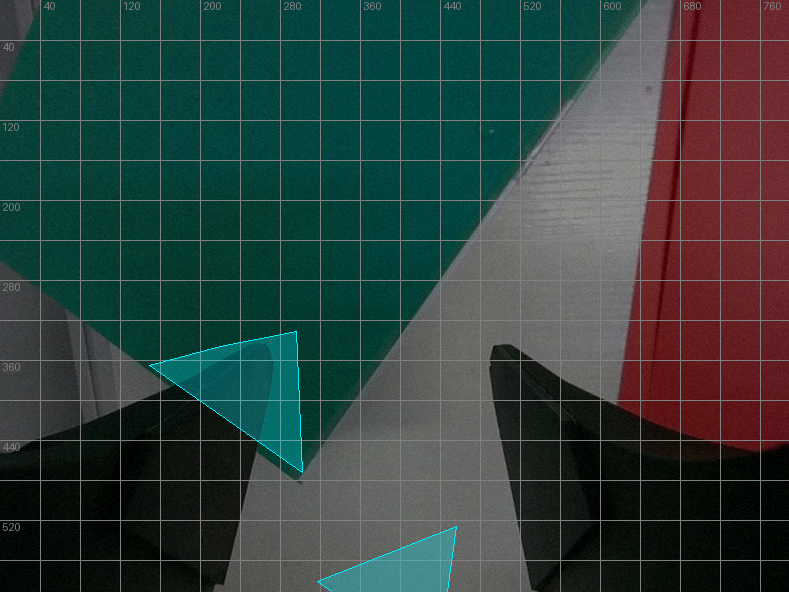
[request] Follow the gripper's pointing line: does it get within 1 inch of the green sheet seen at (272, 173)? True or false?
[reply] false
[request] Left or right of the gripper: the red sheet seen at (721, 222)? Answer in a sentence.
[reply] That's right.
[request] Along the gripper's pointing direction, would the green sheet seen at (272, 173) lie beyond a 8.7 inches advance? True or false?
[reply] false
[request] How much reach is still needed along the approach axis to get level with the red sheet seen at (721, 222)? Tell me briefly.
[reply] Around 3.5 inches to go.
